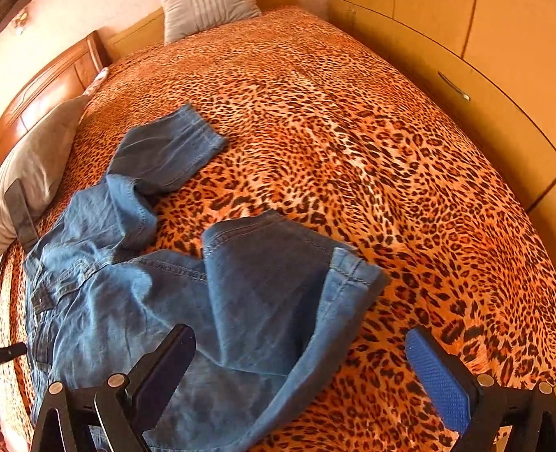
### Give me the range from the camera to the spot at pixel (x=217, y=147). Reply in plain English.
Roughly 36.4 cm from the viewpoint.

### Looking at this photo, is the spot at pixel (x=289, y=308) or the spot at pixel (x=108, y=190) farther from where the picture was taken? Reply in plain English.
It's the spot at pixel (x=108, y=190).

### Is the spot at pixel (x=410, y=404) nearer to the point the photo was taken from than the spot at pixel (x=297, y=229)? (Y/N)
Y

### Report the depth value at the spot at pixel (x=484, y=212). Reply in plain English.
Somewhere near 25.0 cm.

